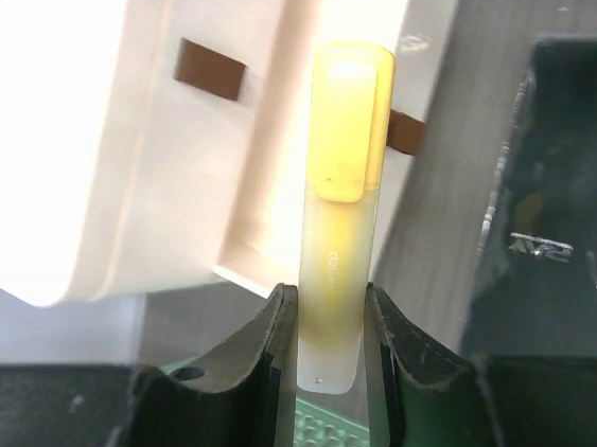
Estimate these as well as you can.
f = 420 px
How far back from the lens is the yellow-capped highlighter (metres)? Reply in plain English.
Estimated at 0.109 m.

Hey, how wide's the yellow-capped highlighter (metres)? Reply in plain English.
Probably around 0.021 m.

What's the end-to-end length of the yellow-capped highlighter (metres)? Reply in plain English.
That's around 0.108 m.

